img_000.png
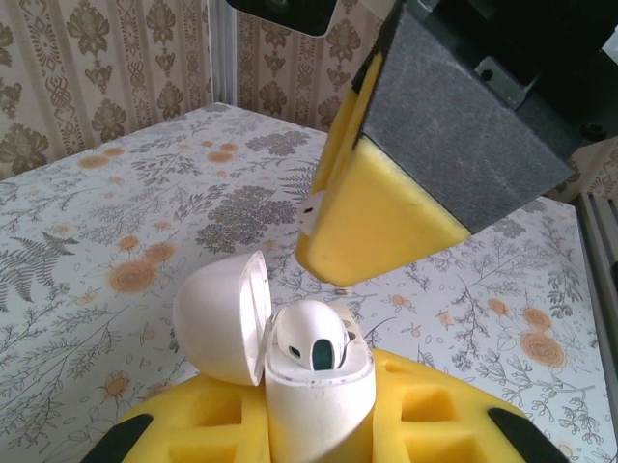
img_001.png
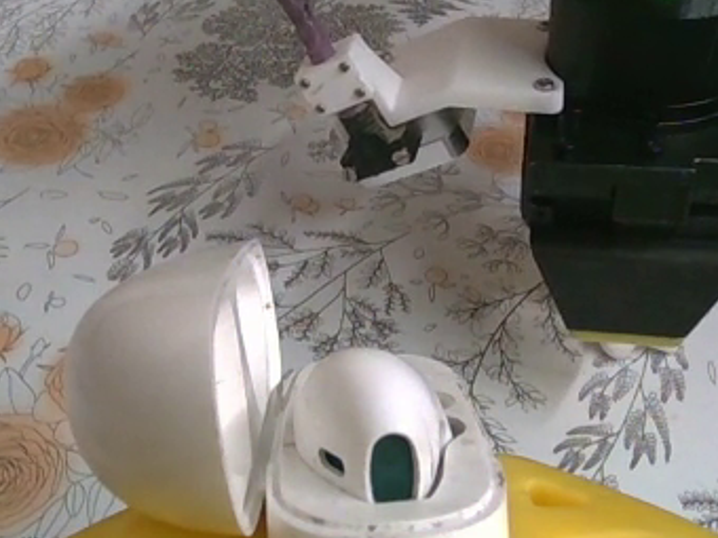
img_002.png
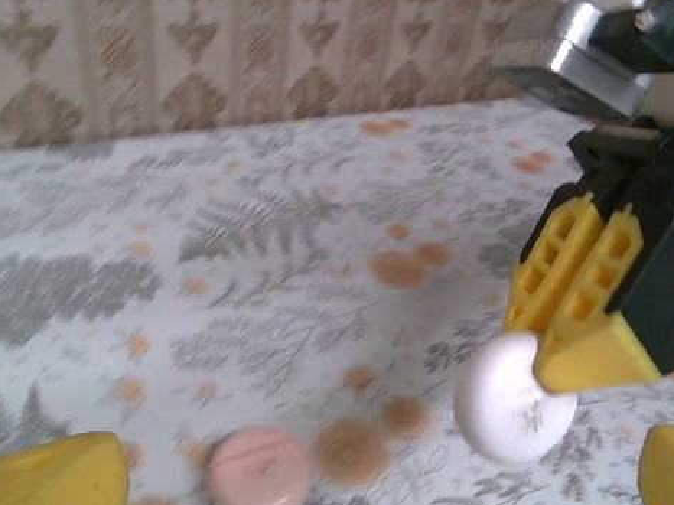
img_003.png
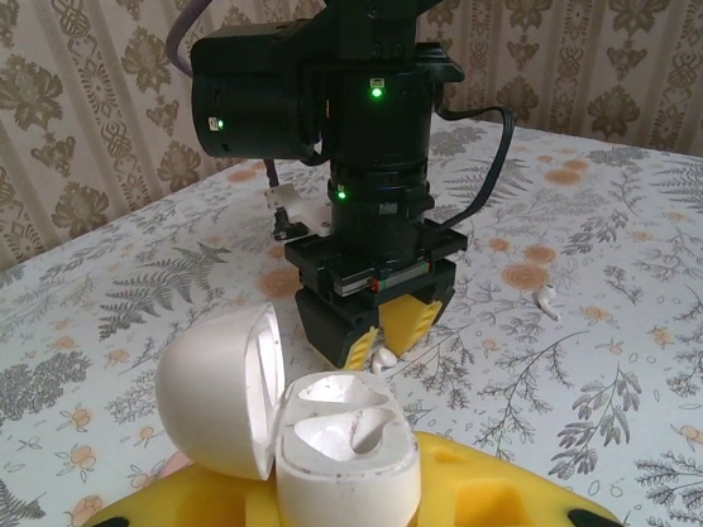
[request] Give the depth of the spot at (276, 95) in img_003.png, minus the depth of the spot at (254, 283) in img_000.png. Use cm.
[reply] 18.0 cm.
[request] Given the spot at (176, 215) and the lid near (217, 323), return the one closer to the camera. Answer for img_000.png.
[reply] The lid near (217, 323).
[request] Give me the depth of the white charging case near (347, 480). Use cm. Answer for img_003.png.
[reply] 5.8 cm.
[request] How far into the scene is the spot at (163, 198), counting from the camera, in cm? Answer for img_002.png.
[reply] 48.2 cm.
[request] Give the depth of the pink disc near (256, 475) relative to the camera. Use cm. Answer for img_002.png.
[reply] 26.5 cm.
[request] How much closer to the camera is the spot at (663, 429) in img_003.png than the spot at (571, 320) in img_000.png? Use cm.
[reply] 8.3 cm.
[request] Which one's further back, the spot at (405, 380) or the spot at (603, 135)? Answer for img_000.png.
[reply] The spot at (603, 135).
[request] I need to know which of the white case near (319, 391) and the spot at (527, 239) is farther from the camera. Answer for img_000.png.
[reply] The spot at (527, 239).
